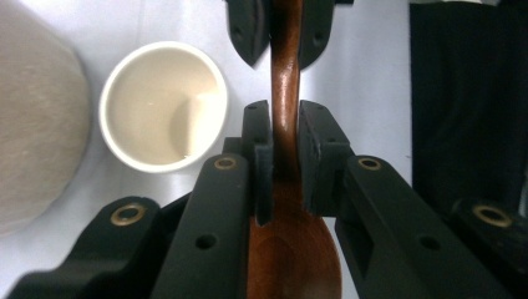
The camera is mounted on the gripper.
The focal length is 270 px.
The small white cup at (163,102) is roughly 2.4 inches across.
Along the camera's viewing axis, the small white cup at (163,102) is 6.6 inches out.
